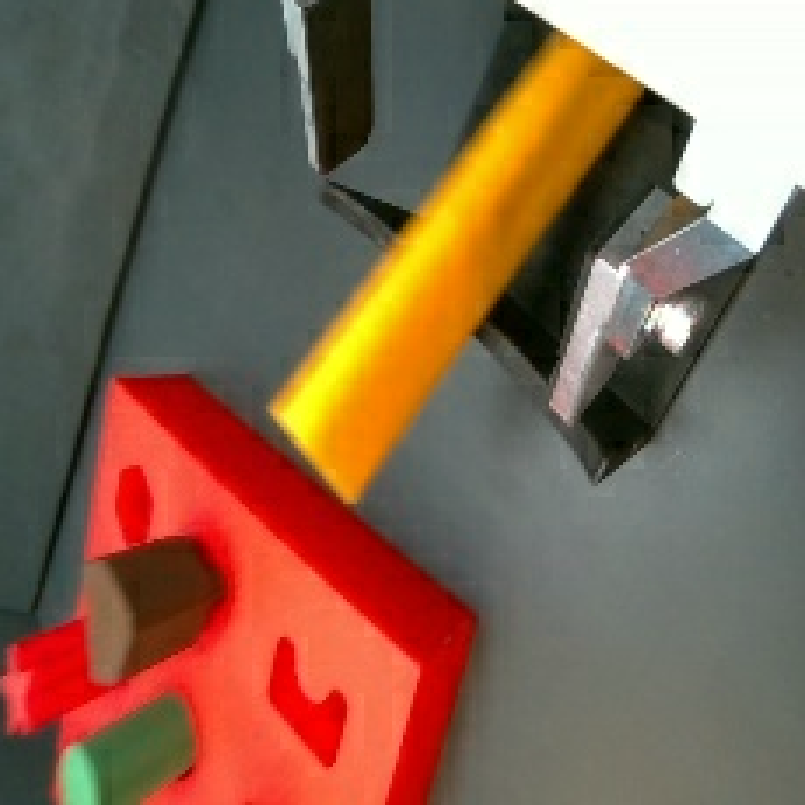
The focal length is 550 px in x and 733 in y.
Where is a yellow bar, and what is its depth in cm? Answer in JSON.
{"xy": [379, 365], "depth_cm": 14.4}
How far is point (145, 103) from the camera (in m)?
0.36
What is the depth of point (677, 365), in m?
0.19
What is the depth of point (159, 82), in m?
0.35
